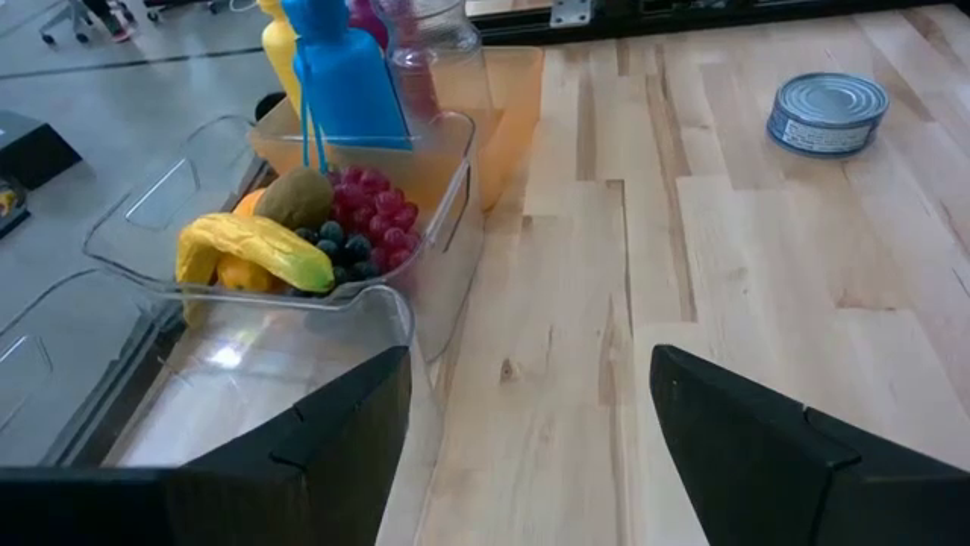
I'm aiming for the banana at pixel 250,251: left or right from here? Tell me briefly.
=> Relative to the gripper, the banana at pixel 250,251 is on the left.
Moving forward 34 cm along where it's aimed, does the hand stay short of the banana at pixel 250,251?
=> no
